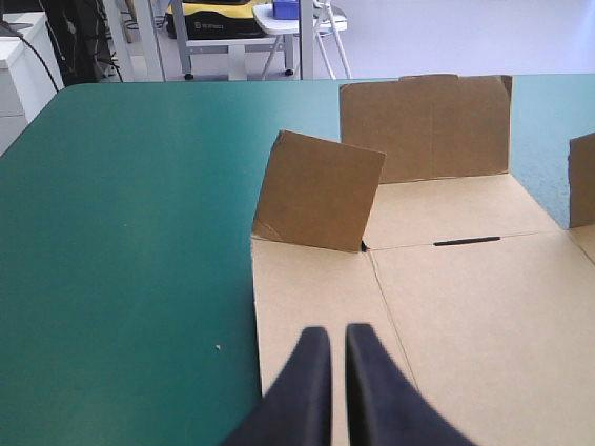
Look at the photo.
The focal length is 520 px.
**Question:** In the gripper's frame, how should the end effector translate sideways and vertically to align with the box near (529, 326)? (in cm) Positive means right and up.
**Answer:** (14.2, -12.8)

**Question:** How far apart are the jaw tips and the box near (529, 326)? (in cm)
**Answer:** 29.4

